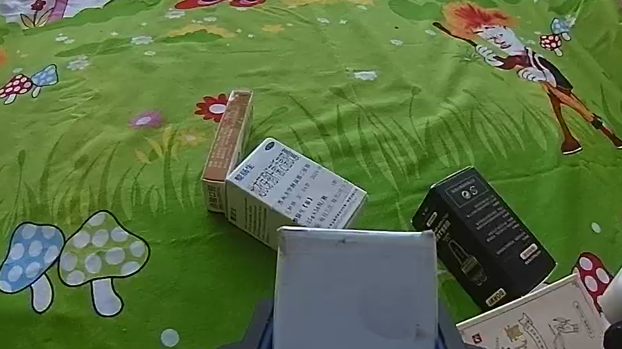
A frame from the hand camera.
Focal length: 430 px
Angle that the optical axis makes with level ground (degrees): 50°
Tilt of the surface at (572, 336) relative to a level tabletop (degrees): 2°
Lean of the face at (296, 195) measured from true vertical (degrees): 88°
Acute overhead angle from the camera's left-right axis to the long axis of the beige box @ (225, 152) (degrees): 85°
